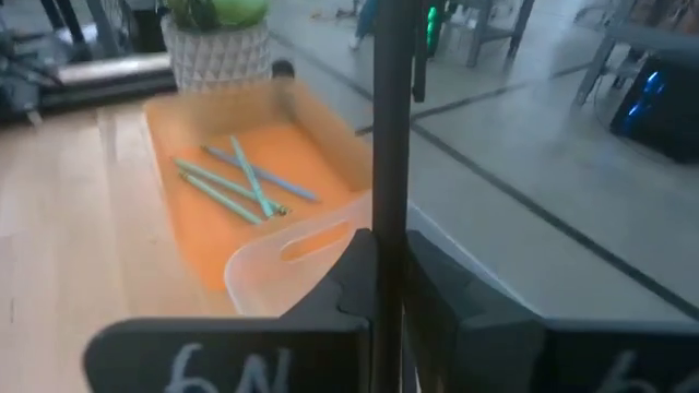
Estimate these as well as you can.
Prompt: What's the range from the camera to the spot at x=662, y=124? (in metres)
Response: 2.15 m.

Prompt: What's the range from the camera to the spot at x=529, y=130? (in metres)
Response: 2.36 m.

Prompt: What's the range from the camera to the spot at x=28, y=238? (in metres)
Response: 0.33 m.

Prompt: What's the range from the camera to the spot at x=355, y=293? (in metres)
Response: 0.07 m.

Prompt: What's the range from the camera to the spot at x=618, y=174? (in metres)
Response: 2.01 m.

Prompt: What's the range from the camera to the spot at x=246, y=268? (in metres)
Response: 0.23 m.

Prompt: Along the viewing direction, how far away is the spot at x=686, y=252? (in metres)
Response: 1.55 m.

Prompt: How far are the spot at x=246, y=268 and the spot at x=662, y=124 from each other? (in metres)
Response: 2.82 m.

